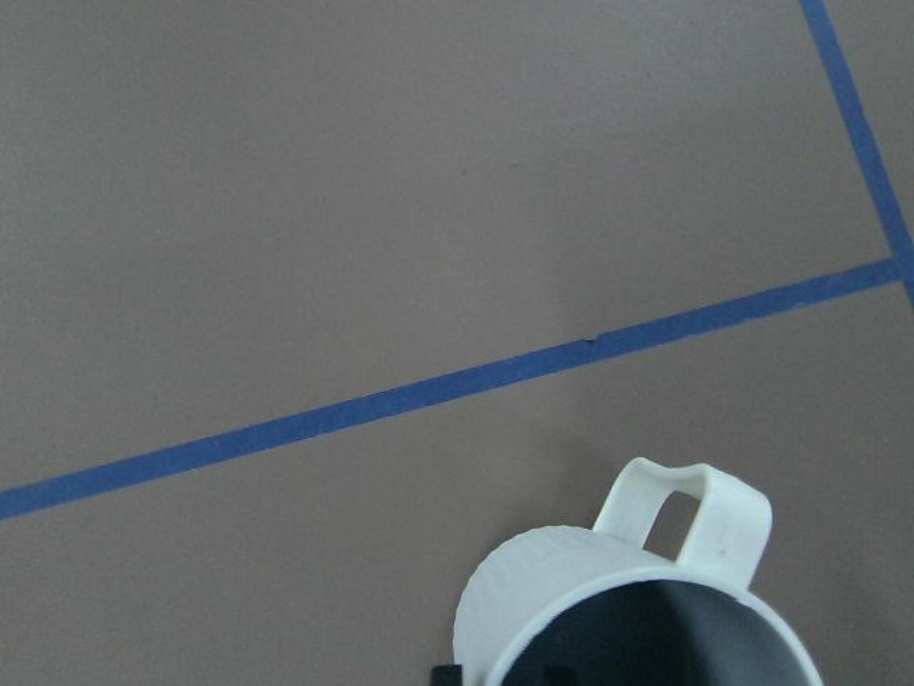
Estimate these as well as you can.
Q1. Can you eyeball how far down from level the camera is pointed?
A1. Roughly 81 degrees.

